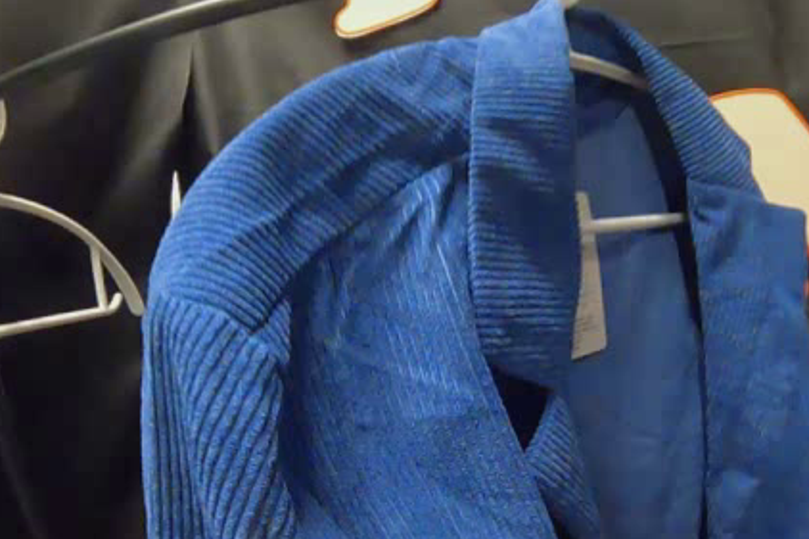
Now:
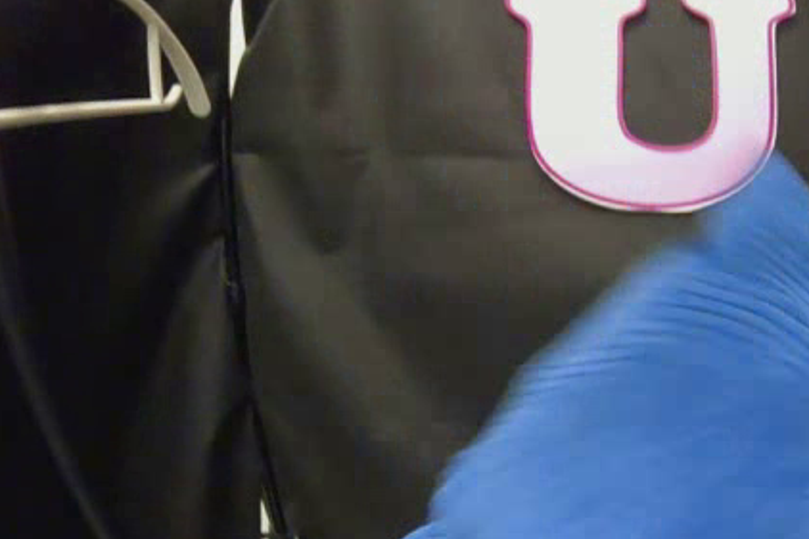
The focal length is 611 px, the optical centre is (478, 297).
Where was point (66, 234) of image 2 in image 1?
[45, 396]
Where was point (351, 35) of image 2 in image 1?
hidden
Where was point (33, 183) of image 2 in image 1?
[15, 353]
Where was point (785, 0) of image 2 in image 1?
hidden
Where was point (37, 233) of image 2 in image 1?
[21, 395]
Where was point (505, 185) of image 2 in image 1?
hidden
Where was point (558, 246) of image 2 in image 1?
hidden
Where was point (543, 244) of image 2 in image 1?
hidden
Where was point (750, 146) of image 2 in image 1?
hidden
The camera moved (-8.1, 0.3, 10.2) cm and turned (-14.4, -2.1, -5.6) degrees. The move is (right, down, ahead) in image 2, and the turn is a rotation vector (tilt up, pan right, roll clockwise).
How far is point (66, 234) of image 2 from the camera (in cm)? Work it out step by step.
Match in image 1: (45, 396)
Lens distortion: too large to triangulate
Depth ≈ 49.0 cm
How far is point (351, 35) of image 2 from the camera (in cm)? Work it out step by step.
Match in image 1: hidden, so can't triangulate
Depth ≈ 61.8 cm
